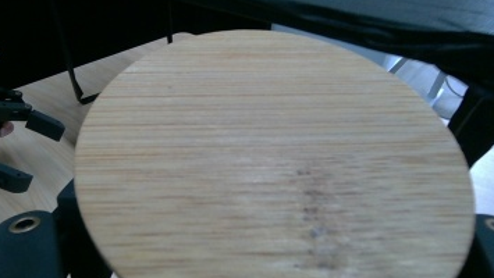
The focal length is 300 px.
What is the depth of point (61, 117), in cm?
46.3
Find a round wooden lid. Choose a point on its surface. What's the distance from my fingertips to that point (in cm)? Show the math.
Where the fingertips would meet: pixel (236, 157), depth: about 11.2 cm
Round wooden lid: pixel (273, 185), depth: about 6.4 cm
Ahead = object depth - fingertip depth = 6.4 - 11.2 = -4.8 cm
Right of the fingertips: about 0.4 cm
Down from the fingertips: about 0.3 cm
Straight-line distance = sqrt(ahead^2 + right^2 + down^2) = sqrt((-4.8)^2 + 0.4^2 + 0.3^2) = 4.8 cm
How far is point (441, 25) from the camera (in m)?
0.137
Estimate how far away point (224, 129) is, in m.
0.073
